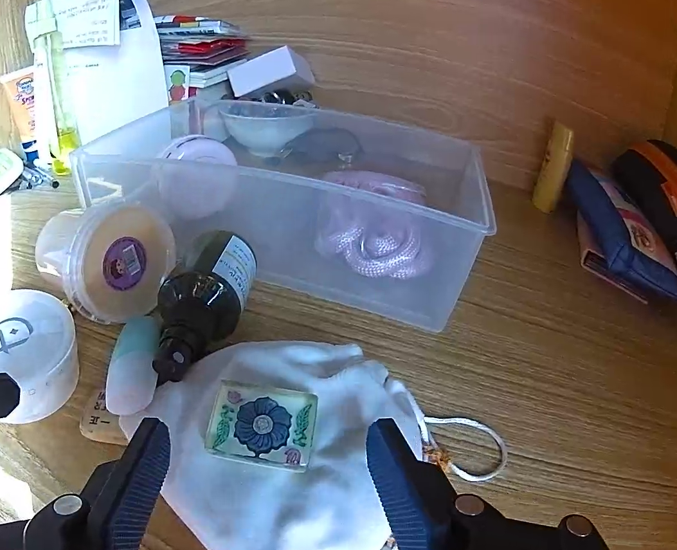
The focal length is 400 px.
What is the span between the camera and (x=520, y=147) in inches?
16.47

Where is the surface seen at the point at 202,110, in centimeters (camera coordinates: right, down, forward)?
(-12.1, -16.0, 34.0)

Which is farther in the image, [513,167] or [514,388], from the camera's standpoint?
[513,167]

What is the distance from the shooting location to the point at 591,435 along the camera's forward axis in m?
0.177

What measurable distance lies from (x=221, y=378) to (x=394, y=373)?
3.66 inches

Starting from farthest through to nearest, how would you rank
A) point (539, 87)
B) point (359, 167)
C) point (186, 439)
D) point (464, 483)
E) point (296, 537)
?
point (539, 87), point (359, 167), point (464, 483), point (186, 439), point (296, 537)

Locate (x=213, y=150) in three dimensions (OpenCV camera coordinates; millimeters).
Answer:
(-84, -90, 261)

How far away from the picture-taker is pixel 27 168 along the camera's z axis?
0.352 meters

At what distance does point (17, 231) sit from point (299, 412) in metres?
0.319

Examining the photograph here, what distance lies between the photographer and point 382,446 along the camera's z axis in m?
0.096

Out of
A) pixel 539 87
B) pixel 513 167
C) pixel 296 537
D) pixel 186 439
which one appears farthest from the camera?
pixel 513 167

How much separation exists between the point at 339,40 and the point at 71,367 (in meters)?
0.419

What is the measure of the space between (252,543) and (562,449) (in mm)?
161

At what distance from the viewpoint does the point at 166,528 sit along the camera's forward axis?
4.56 inches

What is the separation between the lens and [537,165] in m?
0.422

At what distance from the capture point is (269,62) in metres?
0.362

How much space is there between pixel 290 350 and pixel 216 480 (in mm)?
56

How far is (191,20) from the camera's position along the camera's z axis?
1.243 ft

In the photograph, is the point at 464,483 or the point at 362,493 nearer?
the point at 362,493

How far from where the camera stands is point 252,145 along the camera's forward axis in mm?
357

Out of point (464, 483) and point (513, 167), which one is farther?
point (513, 167)

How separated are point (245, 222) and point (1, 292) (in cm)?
18.5

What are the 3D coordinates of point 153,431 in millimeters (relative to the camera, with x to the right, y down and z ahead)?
(-48, 41, 90)
